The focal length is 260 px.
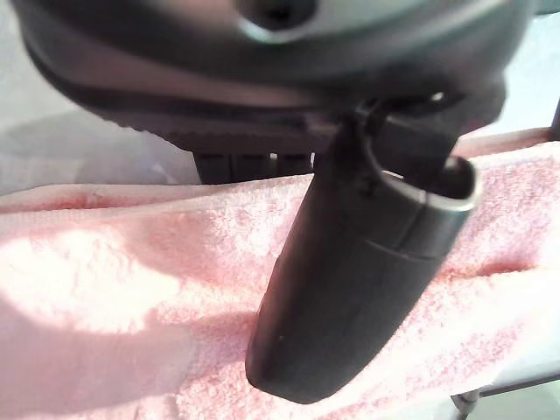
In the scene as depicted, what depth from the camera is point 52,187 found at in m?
0.142

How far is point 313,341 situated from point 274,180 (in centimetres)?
6.5

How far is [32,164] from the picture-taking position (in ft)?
0.454

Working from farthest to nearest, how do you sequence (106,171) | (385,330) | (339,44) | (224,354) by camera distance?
1. (106,171)
2. (224,354)
3. (385,330)
4. (339,44)

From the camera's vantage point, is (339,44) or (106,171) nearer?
(339,44)

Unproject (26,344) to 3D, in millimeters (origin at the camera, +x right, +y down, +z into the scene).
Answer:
(-133, 65, 134)

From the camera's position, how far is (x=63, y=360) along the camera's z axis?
13.4 cm

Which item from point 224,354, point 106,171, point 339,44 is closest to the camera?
point 339,44

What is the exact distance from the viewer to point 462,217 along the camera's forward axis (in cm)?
4.8

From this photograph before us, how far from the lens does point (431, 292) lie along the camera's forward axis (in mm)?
129

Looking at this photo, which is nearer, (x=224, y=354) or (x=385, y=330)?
(x=385, y=330)

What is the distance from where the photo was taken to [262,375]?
0.082 m

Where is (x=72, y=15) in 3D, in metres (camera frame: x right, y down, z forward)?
(-0.034, -0.033, 0.042)

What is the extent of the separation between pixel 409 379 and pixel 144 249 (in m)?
0.155

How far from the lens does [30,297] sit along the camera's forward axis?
13.4cm

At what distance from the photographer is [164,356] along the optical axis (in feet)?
0.405

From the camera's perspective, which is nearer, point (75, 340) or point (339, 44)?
point (339, 44)

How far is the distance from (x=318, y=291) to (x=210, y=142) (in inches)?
2.12

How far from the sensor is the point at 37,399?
5.33 inches

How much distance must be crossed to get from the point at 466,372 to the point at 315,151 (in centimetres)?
15.3

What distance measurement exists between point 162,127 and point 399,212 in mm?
55

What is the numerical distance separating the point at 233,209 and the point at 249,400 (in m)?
0.089

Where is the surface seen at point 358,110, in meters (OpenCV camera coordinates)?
(0.016, -0.022, 0.053)
